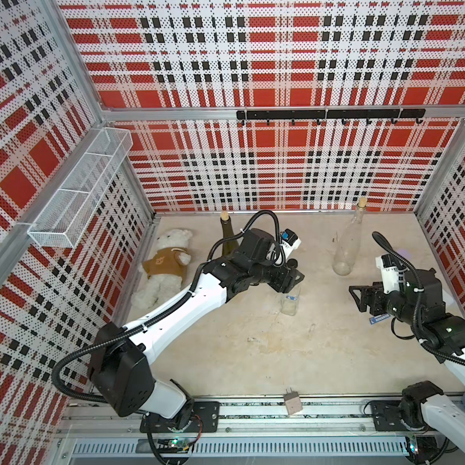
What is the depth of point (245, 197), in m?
1.244
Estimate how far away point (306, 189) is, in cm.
121.3
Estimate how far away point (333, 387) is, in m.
0.809
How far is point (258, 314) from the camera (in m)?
0.937
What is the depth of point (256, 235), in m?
0.599
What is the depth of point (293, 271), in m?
0.698
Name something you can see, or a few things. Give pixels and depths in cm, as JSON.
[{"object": "small beige plug adapter", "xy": [293, 403], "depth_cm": 75.3}, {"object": "white teddy bear brown shirt", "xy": [164, 271], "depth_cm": 97.2}]
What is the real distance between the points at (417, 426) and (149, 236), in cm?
111.0
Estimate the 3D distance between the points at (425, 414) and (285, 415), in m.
0.342
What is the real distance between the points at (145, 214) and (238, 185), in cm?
42.7
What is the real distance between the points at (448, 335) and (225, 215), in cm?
56.1
